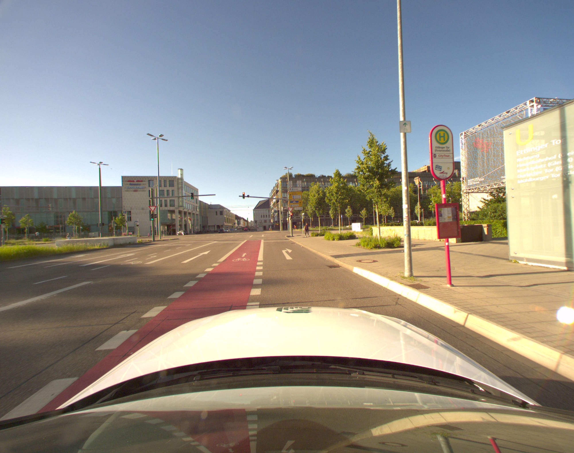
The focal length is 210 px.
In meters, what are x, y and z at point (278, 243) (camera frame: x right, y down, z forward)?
(-1.17, 1.62, 19.57)

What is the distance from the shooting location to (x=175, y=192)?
7685 cm

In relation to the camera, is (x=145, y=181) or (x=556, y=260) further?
(x=145, y=181)

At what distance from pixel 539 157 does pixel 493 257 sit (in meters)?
3.37

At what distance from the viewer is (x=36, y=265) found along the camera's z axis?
9767mm

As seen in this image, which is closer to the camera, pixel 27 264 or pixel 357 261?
pixel 357 261

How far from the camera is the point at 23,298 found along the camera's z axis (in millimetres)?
4877

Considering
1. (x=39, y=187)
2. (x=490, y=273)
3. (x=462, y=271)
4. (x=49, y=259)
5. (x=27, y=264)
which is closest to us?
(x=490, y=273)

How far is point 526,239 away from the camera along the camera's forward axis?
20.8 ft

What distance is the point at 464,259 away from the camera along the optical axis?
24.4ft

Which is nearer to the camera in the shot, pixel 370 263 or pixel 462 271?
pixel 462 271

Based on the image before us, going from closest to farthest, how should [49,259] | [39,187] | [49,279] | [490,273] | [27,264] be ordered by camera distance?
[490,273], [49,279], [27,264], [49,259], [39,187]

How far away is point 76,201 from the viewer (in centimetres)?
7107

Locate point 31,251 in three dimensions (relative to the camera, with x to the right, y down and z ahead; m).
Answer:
(-13.95, 1.41, 11.53)

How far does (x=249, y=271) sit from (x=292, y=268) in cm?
154

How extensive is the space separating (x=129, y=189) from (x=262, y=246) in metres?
79.3

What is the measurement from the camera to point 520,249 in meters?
6.50

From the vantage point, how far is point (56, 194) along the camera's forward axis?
70.0 metres

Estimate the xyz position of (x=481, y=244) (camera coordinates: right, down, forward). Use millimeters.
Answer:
(9491, 960, 10677)

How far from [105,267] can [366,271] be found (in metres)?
10.1

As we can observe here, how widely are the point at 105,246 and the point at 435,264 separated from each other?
867 inches

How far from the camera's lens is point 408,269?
6.33 meters

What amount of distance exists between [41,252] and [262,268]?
13554 mm
